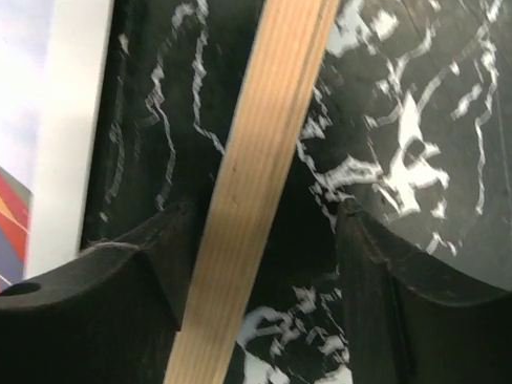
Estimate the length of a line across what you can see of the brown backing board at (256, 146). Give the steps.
Actual size ≈ 2.0 cm
Edges: (229, 138), (292, 157)
Size in the image = √((292 − 229)² + (157 − 138)²) = 66 px
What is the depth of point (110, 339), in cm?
7.4
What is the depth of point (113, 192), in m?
0.15
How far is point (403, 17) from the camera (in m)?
0.14
